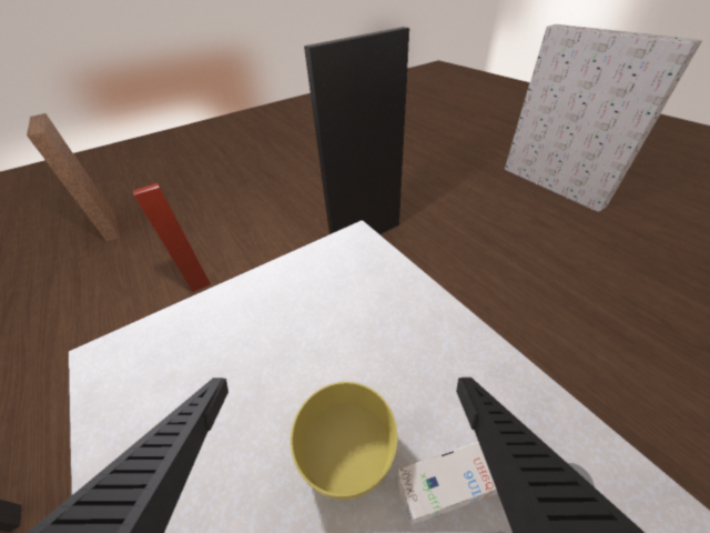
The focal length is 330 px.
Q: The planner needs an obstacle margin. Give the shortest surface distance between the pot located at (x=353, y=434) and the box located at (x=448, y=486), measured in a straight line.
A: 0.8 cm
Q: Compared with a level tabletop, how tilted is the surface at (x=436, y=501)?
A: 0 degrees
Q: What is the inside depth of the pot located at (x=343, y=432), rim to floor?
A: 4.8 cm
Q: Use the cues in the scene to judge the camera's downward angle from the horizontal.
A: 44 degrees
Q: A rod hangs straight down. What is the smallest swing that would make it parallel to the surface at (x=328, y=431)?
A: 90 degrees
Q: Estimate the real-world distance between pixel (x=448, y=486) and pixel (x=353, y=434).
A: 13.5 cm
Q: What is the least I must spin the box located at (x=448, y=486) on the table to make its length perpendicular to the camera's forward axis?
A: 16 degrees
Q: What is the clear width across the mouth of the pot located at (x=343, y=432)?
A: 12.9 cm
